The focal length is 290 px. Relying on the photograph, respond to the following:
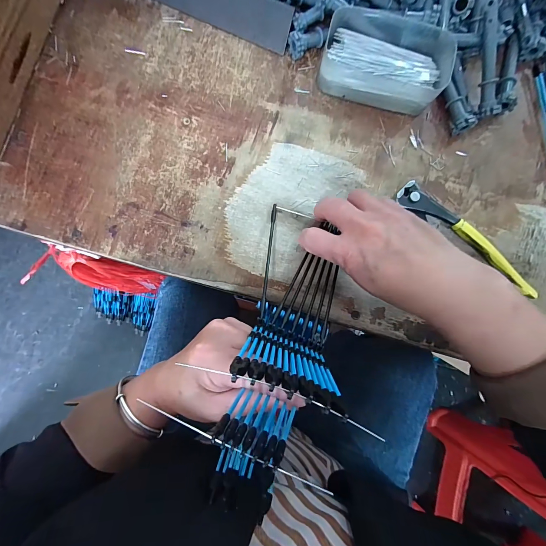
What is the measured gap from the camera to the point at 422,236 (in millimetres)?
209

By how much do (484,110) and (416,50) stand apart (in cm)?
9.1

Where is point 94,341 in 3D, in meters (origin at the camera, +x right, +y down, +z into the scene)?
(-0.634, 0.244, 0.982)

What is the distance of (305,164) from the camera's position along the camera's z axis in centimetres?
29.1

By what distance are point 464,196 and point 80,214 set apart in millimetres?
378

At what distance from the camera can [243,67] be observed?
298 millimetres

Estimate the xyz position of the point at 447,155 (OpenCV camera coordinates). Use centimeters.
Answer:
(17.9, -12.1, 30.7)

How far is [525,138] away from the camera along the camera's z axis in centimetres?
32.2

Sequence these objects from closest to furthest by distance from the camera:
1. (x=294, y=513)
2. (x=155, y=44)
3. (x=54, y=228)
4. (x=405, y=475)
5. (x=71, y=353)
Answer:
1. (x=294, y=513)
2. (x=54, y=228)
3. (x=155, y=44)
4. (x=405, y=475)
5. (x=71, y=353)

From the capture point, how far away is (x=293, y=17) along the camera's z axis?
0.29 metres

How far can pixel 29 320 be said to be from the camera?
100.2 centimetres

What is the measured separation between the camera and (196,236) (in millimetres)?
271

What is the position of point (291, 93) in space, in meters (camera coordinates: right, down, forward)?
(0.018, -0.183, 0.299)

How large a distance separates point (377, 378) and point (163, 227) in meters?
0.34

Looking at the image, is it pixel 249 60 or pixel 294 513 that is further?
pixel 249 60

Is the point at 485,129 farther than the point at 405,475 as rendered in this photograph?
No

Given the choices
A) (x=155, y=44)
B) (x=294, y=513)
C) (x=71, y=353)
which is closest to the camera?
(x=294, y=513)

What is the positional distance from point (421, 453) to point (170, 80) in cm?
129.7

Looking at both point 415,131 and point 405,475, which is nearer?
point 415,131

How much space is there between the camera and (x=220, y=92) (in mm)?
292

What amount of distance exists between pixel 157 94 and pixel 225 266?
18.5cm

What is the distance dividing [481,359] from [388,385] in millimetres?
218

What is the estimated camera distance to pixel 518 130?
12.71 inches
